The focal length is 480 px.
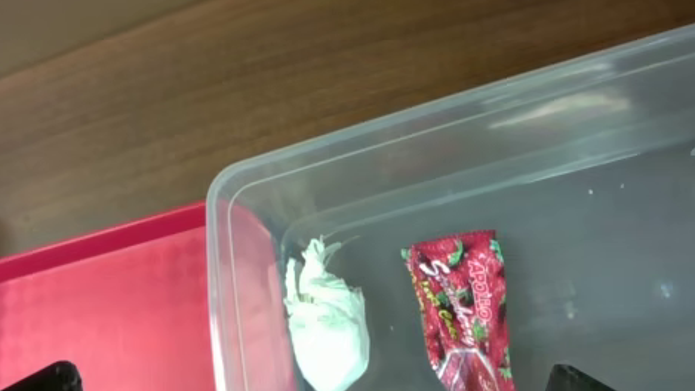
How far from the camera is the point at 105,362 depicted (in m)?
0.317

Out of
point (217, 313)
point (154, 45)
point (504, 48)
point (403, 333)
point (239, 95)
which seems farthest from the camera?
point (154, 45)

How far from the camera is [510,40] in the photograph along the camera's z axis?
363 mm

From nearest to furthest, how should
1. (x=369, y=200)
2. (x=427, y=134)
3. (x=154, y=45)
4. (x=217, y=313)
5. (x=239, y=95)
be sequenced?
(x=217, y=313) < (x=427, y=134) < (x=369, y=200) < (x=239, y=95) < (x=154, y=45)

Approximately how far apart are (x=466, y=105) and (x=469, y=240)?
3.61 inches

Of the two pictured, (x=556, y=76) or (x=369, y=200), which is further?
(x=369, y=200)

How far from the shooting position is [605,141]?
294 mm

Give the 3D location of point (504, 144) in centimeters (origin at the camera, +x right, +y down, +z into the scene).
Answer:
(8.6, -2.8, 27.2)

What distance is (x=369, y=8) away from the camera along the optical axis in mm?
402

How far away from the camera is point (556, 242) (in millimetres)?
295

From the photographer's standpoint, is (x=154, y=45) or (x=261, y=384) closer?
(x=261, y=384)

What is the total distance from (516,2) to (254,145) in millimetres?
226

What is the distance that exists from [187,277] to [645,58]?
0.293 m

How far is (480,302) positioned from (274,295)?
120 mm

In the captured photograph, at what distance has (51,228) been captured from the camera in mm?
376

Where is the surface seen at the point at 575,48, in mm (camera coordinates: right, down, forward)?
(159, -103, 351)

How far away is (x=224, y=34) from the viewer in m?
0.424

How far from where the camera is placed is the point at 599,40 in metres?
0.350

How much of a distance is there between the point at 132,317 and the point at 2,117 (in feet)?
0.882

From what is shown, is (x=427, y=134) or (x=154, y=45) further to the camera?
(x=154, y=45)

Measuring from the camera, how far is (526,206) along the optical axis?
307mm

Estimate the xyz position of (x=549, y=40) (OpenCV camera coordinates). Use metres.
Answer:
(0.143, -0.111, 0.357)

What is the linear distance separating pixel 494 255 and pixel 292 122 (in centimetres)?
17.9
